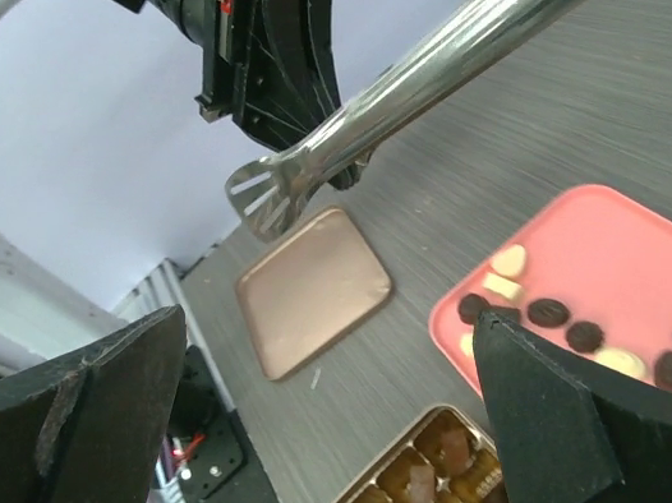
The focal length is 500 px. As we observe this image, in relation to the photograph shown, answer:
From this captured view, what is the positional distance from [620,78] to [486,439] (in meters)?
0.419

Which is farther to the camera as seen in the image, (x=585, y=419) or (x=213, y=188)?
(x=213, y=188)

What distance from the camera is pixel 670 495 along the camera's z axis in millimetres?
62

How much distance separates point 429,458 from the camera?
1.360 feet

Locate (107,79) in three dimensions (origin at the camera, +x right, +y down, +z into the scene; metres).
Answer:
(-0.299, -0.225, 0.653)

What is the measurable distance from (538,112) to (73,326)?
53.3cm

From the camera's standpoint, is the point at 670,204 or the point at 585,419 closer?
the point at 585,419

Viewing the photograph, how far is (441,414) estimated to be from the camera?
40.5 cm

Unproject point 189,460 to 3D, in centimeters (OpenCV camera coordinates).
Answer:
(-16.8, 24.0, 57.0)

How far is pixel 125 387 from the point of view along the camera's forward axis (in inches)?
4.19

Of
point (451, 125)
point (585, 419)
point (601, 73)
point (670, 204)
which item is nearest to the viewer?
point (585, 419)

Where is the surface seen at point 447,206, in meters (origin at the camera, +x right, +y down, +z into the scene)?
(0.128, -0.052, 0.575)

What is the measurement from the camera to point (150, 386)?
121mm

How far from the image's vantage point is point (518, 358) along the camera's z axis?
111mm

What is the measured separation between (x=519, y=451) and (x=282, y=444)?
454 millimetres

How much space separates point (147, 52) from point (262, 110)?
444 millimetres

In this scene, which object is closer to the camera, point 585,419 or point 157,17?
point 585,419

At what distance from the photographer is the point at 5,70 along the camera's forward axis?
1.955ft

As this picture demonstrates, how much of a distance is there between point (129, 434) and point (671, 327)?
417mm

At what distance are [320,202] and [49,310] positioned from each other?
0.377m

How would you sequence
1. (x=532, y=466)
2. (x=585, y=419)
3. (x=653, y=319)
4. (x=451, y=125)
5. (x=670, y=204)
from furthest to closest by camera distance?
1. (x=451, y=125)
2. (x=670, y=204)
3. (x=653, y=319)
4. (x=532, y=466)
5. (x=585, y=419)

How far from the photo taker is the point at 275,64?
283mm

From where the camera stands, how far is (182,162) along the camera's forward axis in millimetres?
760
